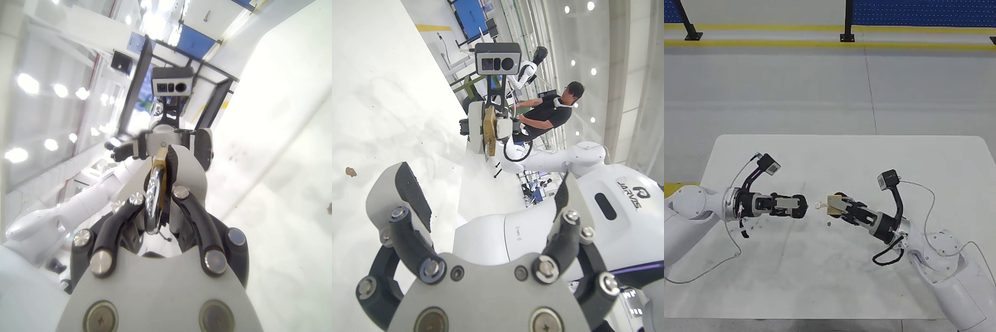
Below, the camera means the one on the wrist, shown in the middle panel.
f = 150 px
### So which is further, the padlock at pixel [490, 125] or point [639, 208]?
Probably point [639, 208].

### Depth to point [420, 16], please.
Approximately 214 centimeters.

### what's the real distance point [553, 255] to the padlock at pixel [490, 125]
It comes to 13 centimeters.

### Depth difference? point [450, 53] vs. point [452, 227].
267 centimeters more distance.

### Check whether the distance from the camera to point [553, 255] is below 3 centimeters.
no

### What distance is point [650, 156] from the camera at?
That's 351 centimeters.

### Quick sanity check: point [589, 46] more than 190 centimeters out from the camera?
yes

